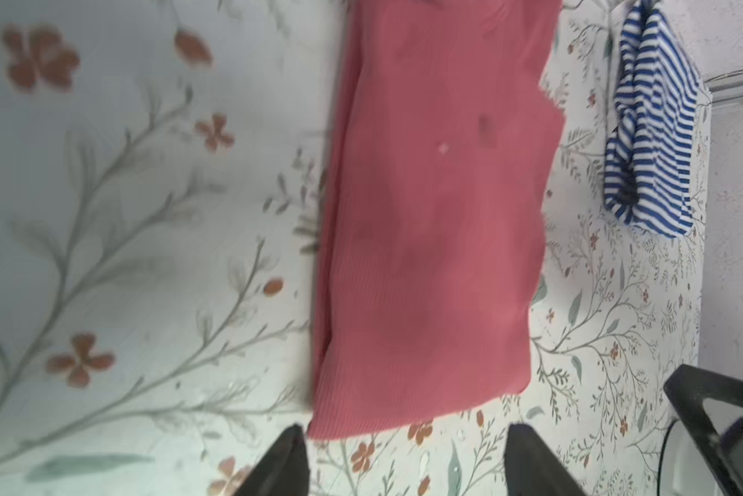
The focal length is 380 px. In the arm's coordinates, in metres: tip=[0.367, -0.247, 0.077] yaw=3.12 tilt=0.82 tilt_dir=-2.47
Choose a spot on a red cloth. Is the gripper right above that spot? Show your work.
Red cloth: pixel (448, 124)
Where the gripper would land: (297, 374)
Gap right in the picture ~ 0.053 m
Gap up in the picture ~ 0.094 m
Picture right, in the arm's axes = (cos(yaw), sin(yaw)) = (cos(3.12), sin(3.12)) = (-1.000, 0.022)
Picture up, in the arm's axes = (-sin(yaw), cos(yaw)) = (-0.022, -1.000)
Move = gap right * picture right + gap up * picture up = 0.053 * (-1.000, 0.022) + 0.094 * (-0.022, -1.000) = (-0.055, -0.093) m
Goal = tip + move = (0.367, -0.247) + (-0.055, -0.093) = (0.312, -0.340) m
Distance to move = sqrt((-0.055)**2 + (-0.093)**2) = 0.108 m
Lined up (within 0.02 m)? 0.108 >= 0.02, so no
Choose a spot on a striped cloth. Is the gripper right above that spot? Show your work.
Striped cloth: pixel (650, 143)
Where the gripper would land: (297, 374)
Gap right in the picture ~ 0.294 m
Gap up in the picture ~ 0.125 m
Picture right, in the arm's axes = (cos(yaw), sin(yaw)) = (cos(3.12), sin(3.12)) = (-1.000, 0.022)
Picture up, in the arm's axes = (-sin(yaw), cos(yaw)) = (-0.022, -1.000)
Move = gap right * picture right + gap up * picture up = 0.294 * (-1.000, 0.022) + 0.125 * (-0.022, -1.000) = (-0.297, -0.119) m
Goal = tip + move = (0.367, -0.247) + (-0.297, -0.119) = (0.070, -0.366) m
Distance to move = sqrt((-0.297)**2 + (-0.119)**2) = 0.320 m
Lined up (within 0.02 m)? 0.320 >= 0.02, so no
